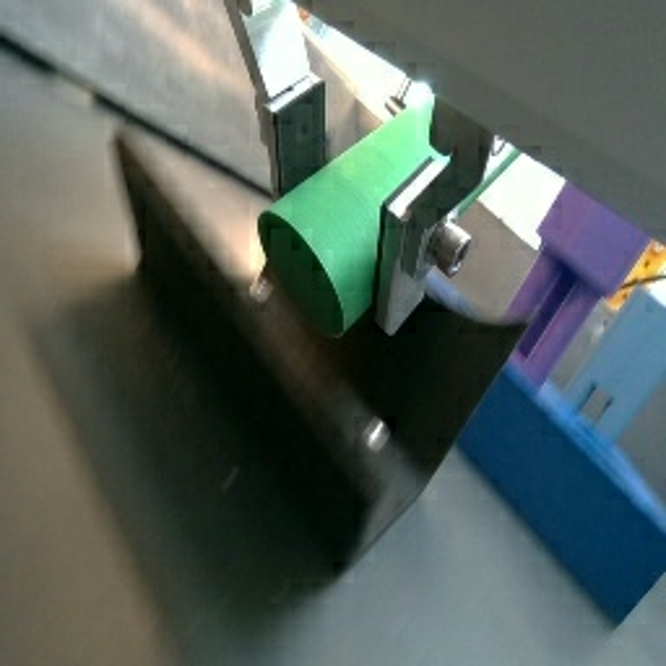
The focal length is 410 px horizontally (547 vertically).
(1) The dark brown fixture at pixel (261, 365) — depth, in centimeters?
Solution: 11.4 cm
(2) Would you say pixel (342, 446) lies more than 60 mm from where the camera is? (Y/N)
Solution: Y
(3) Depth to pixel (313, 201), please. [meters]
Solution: 0.130 m
